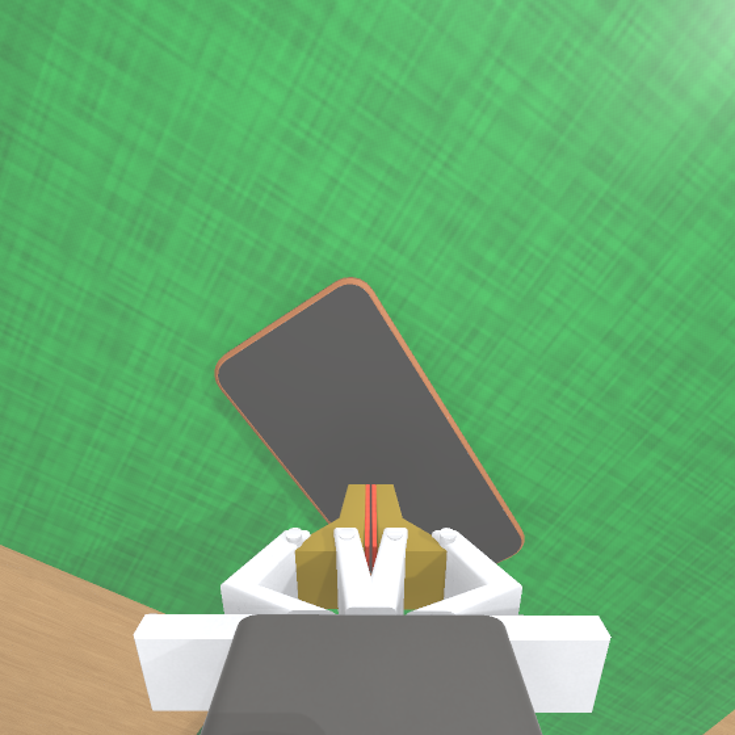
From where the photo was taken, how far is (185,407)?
0.172 metres

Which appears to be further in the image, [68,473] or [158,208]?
[68,473]

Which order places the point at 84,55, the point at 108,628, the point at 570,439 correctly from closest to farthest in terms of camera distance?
1. the point at 84,55
2. the point at 570,439
3. the point at 108,628

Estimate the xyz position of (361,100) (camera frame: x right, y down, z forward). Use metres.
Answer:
(-0.002, -0.092, 0.139)

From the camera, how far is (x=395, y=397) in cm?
16.4

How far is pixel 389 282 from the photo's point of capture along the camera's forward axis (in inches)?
6.21

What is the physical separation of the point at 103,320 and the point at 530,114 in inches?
7.02

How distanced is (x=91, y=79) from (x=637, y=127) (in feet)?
0.622

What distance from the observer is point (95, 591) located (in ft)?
3.260

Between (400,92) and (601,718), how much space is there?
0.342 meters

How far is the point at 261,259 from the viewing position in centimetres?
15.4

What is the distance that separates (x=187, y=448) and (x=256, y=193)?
11.1cm

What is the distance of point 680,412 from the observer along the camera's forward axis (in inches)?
6.98

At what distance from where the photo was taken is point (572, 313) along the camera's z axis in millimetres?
163

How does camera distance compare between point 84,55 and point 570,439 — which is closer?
point 84,55

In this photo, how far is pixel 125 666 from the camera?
1072 mm

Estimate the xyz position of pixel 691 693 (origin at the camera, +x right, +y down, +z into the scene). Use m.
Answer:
(0.187, 0.188, 0.232)

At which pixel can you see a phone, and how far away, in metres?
(362, 418), 0.166 metres
